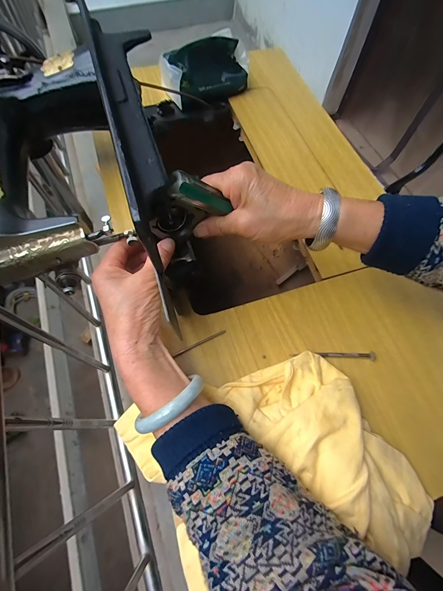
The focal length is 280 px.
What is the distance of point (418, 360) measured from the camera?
13.61 inches

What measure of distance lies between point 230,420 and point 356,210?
225 millimetres

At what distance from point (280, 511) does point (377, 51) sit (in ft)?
5.75

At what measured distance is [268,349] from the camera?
1.128 ft

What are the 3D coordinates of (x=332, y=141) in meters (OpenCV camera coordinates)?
(0.193, -0.268, 0.494)

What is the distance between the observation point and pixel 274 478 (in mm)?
230

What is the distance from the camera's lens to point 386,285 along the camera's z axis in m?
0.38

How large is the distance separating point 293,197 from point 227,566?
29.1 centimetres

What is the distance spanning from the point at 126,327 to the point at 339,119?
1.74m

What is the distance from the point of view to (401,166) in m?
1.37

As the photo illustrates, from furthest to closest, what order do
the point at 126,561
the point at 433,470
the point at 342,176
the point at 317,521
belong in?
the point at 126,561
the point at 342,176
the point at 433,470
the point at 317,521

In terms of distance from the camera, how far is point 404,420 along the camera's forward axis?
1.027ft

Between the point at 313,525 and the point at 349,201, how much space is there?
27.8 centimetres

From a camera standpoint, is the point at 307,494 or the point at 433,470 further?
the point at 433,470

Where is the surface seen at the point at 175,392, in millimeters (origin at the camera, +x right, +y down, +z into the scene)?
(-40, 86, 250)

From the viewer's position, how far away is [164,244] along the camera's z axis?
305 mm

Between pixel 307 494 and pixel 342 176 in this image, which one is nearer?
pixel 307 494

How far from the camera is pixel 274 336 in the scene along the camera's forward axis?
35.2 centimetres

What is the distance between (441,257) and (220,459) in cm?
26.6

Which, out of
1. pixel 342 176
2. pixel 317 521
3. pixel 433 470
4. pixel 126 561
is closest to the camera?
pixel 317 521

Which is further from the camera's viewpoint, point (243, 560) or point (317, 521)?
point (317, 521)

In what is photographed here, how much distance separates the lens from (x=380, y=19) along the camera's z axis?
46.43 inches

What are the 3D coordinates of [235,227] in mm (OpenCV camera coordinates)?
(14, -67, 280)
